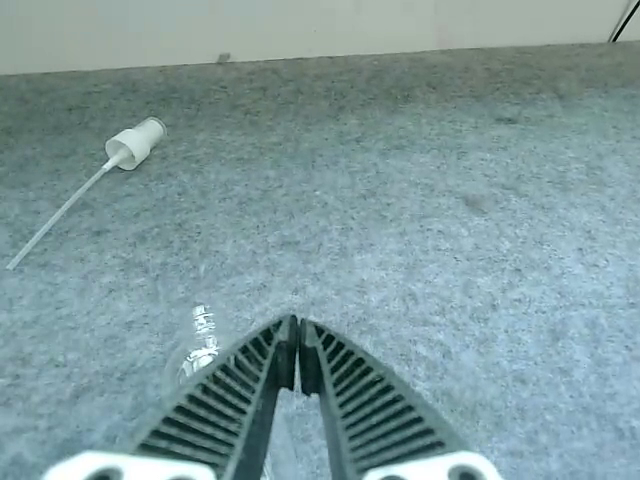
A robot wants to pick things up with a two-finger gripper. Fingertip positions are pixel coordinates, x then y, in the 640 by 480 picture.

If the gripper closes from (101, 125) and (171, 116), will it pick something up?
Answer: No

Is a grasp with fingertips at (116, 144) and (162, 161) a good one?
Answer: Yes

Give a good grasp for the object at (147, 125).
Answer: [[97, 157], [173, 147]]

